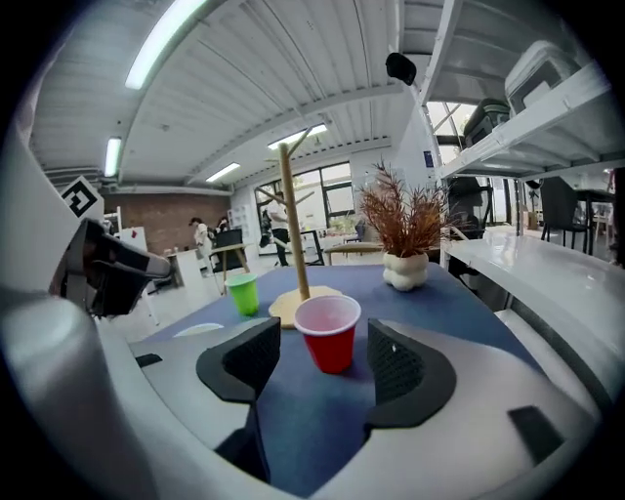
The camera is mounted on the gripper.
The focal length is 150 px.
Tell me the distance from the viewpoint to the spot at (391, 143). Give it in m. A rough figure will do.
3.1
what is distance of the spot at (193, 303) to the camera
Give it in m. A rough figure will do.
1.8
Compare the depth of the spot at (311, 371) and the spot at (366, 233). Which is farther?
spot at (366, 233)
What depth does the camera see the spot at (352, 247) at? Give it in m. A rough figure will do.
0.8
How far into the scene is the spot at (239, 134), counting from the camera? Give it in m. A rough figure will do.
2.2
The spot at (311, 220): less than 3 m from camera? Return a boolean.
false
